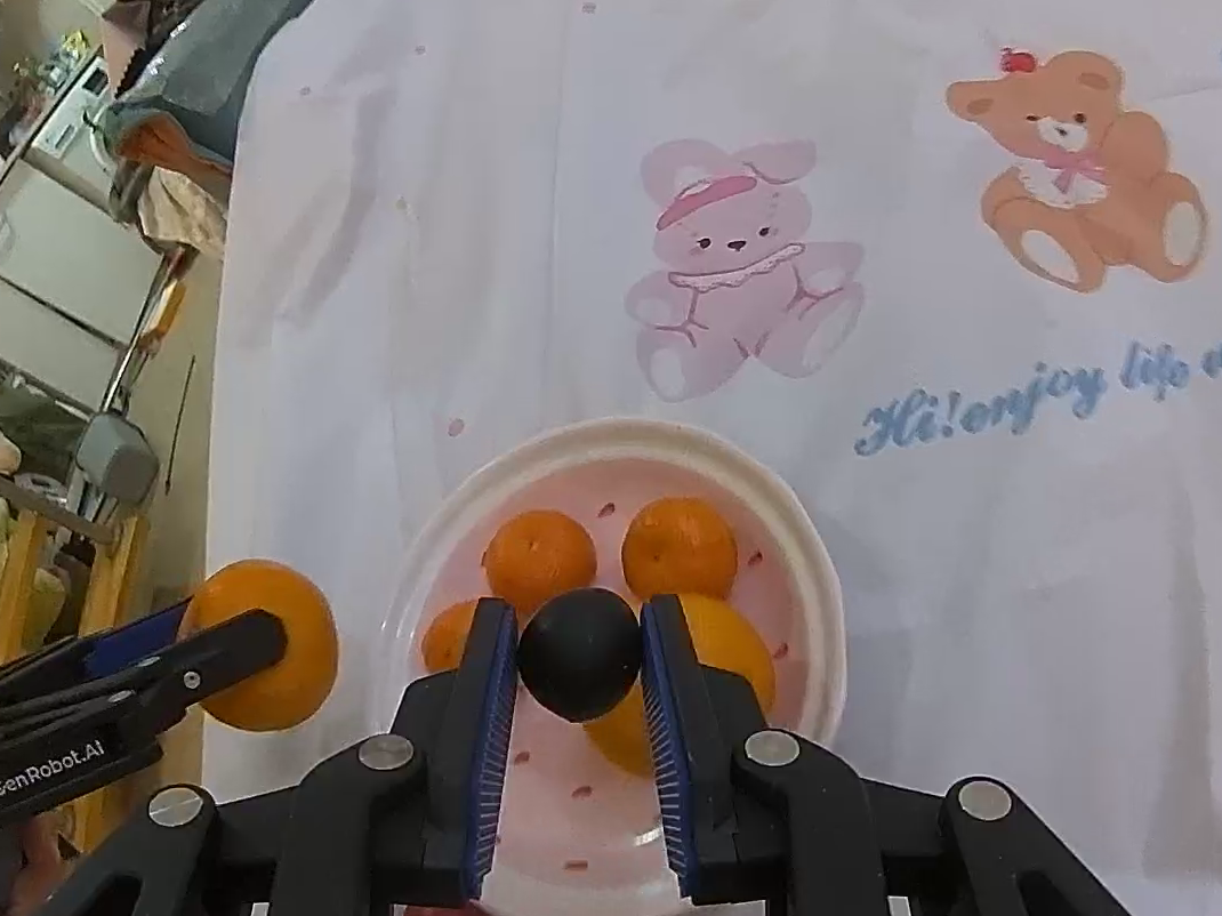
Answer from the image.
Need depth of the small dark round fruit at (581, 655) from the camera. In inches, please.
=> The small dark round fruit at (581, 655) sits about 4.6 in away.
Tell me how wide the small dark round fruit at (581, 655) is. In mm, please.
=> The small dark round fruit at (581, 655): about 22 mm.
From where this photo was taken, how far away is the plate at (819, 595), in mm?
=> Depth: 216 mm.
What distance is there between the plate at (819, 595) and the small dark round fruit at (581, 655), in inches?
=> approx 5.0 in
